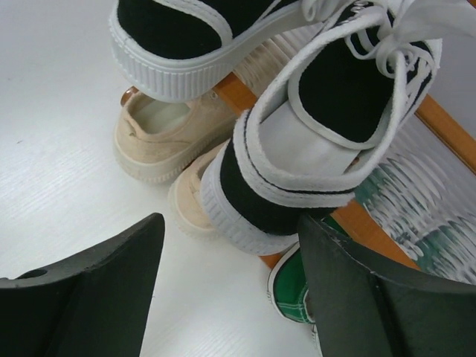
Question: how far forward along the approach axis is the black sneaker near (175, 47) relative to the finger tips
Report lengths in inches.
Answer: Close to 3.5in.

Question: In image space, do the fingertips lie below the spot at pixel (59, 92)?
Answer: Yes.

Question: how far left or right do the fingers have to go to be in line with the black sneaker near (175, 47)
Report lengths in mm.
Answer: From here, 33mm to the left.

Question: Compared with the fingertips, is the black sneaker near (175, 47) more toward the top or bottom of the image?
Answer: The black sneaker near (175, 47) is nearer the top of the image than the fingertips.

